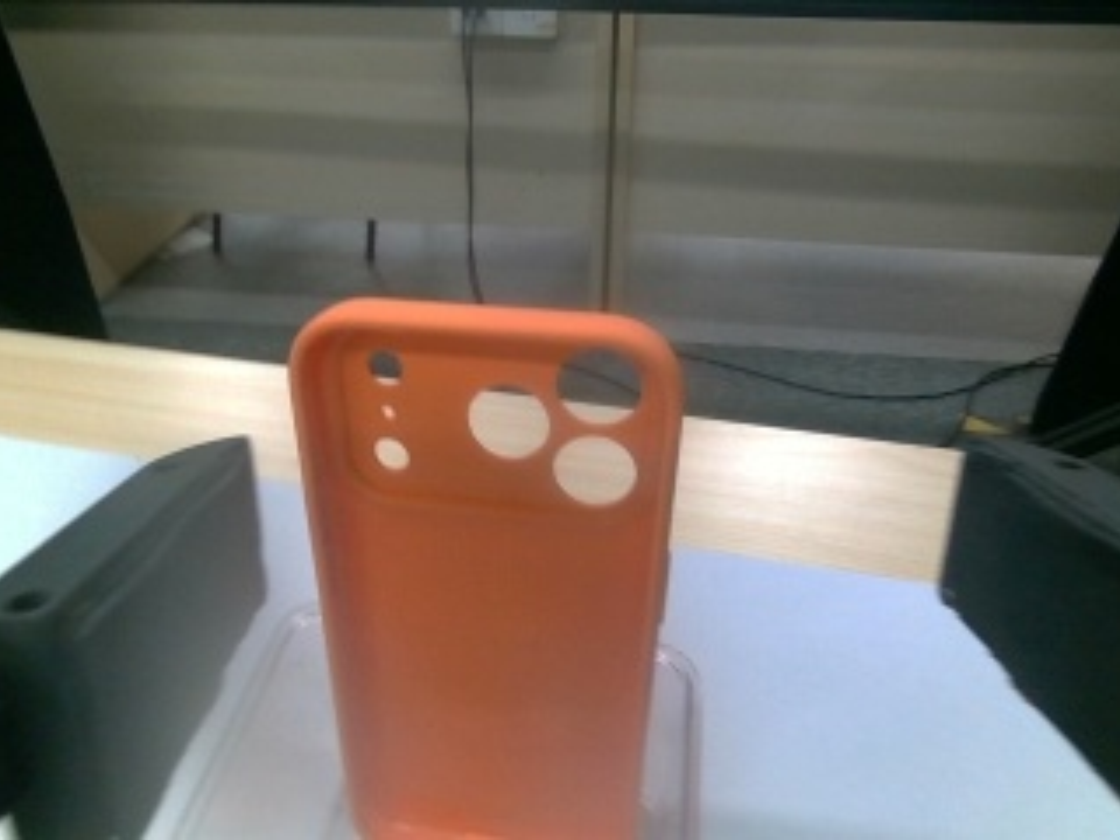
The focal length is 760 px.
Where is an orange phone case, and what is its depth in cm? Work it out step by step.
Location: (495, 579)
Edge pixels: (316, 570), (666, 570)
Size in the image = 666 - 316 = 350 px
Real size ≈ 7.6 cm
Distance from the camera = focal length × real size / size in the image = 760 × 7.6 / 350 = 16.5 cm
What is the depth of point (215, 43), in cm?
127.4
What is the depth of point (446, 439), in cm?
15.2
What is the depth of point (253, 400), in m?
0.396
